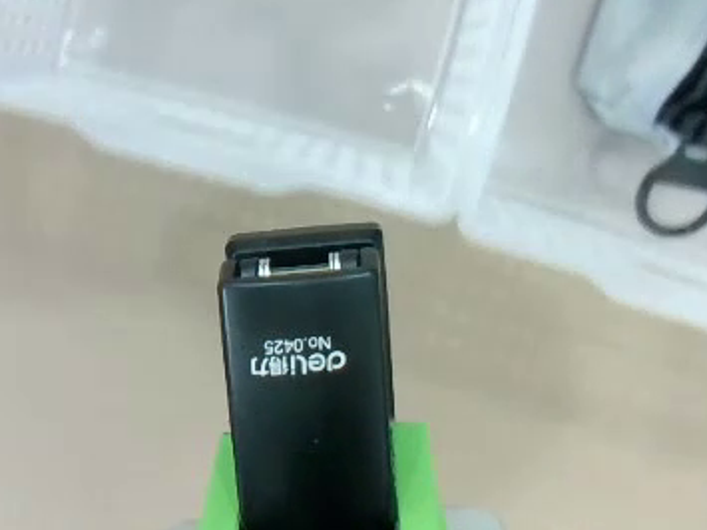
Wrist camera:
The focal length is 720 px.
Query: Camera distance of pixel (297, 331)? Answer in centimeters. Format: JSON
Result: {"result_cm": 11.9}
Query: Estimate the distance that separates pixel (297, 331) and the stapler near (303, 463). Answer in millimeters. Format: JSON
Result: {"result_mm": 23}
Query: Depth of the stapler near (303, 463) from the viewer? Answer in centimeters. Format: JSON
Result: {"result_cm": 12.0}
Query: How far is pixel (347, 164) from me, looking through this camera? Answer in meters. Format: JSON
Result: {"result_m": 0.301}
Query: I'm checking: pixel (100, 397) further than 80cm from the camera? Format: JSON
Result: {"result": false}
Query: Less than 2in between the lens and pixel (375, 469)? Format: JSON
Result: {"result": false}
